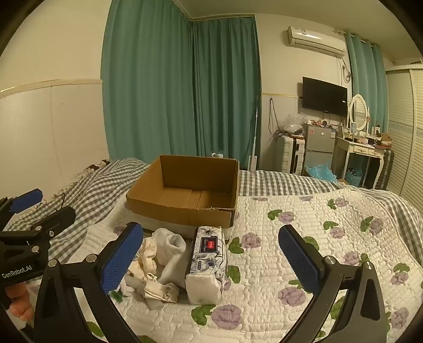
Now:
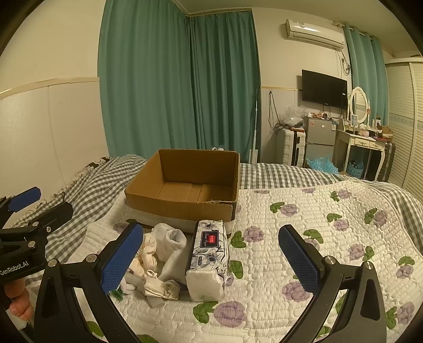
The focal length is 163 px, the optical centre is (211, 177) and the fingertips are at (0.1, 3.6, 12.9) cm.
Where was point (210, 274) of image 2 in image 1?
[209, 278]
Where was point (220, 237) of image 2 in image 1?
[219, 242]
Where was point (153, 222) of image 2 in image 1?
[153, 226]
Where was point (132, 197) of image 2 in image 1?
[133, 201]
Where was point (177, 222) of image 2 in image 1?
[177, 227]
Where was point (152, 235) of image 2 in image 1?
[152, 240]
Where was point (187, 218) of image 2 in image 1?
[187, 224]
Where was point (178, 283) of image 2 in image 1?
[177, 287]
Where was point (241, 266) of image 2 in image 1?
[238, 271]
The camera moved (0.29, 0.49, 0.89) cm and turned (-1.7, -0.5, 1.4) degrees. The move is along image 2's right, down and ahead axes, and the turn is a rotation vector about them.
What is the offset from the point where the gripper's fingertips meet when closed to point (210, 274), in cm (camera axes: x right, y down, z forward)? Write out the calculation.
Match in image 1: (209, 278)
Lens distortion: too large to triangulate
Depth by eye: about 17.0 cm
Right of the camera: about -0.1 cm
Down from the camera: about 11.7 cm
From the fingertips = (right, down, depth) - fingertips = (-0.1, 11.7, 17.0) - (0.1, 3.6, 12.9) = (-0.2, 8.1, 4.1) cm
Between the fingers? no
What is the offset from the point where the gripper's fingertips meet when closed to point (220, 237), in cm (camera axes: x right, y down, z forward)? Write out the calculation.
Match in image 1: (219, 242)
Lens distortion: small
With the camera's turn undone = (219, 242) rotated by (1.7, 0.5, -1.4) degrees = (222, 236)
Parallax in x = 222 - 220 = 2 px, too small to triangulate
Depth by eye: about 23.0 cm
Right of the camera: about 1.4 cm
Down from the camera: about 8.9 cm
From the fingertips = (right, down, depth) - fingertips = (1.4, 8.9, 23.0) - (0.1, 3.6, 12.9) = (1.3, 5.3, 10.1) cm
Between the fingers? no
